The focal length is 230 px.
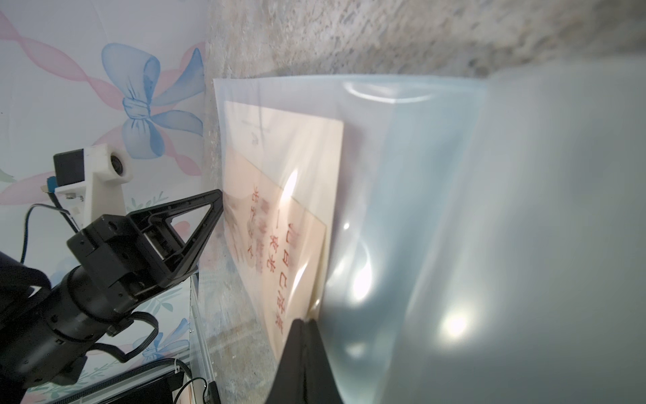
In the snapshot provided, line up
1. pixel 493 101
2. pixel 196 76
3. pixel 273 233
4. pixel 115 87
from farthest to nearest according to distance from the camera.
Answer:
pixel 196 76, pixel 115 87, pixel 273 233, pixel 493 101

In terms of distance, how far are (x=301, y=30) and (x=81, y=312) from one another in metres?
0.243

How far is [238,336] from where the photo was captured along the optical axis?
0.803 ft

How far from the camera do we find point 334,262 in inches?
3.96

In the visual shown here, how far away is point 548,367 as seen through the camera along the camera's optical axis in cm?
5.1

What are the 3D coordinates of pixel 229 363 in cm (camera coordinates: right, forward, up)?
(-9.9, 28.4, -18.9)

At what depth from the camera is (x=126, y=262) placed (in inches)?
6.67

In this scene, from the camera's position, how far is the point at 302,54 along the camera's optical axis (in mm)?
114

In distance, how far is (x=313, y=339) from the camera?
0.079 m

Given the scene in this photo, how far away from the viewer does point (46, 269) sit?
347mm

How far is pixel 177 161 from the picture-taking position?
0.378 metres

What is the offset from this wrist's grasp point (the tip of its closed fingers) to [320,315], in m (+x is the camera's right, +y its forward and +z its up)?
(0.005, 0.017, -0.002)

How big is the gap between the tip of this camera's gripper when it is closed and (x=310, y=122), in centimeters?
8.4

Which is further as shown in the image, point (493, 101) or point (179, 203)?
point (179, 203)

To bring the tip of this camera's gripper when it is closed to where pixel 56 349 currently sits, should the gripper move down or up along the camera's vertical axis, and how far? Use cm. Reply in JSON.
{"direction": "down", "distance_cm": 5.6}

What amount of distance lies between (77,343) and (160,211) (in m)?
0.114

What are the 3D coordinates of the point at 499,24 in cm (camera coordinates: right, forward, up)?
(4.5, 5.3, 3.9)

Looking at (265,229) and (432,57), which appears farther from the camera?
(265,229)

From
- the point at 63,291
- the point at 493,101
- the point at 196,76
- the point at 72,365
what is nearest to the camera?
the point at 493,101

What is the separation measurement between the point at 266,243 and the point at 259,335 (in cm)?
10.4

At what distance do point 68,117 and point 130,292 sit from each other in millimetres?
265

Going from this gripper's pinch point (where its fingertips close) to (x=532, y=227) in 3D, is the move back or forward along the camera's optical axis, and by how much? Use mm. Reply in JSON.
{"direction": "back", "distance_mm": 44}

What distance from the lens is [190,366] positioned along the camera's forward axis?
60.9cm

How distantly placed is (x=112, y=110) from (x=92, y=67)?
4.9cm

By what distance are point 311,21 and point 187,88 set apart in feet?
1.001

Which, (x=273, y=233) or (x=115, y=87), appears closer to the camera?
(x=273, y=233)

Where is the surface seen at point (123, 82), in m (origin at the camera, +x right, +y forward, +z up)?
(-0.244, 0.297, 0.147)
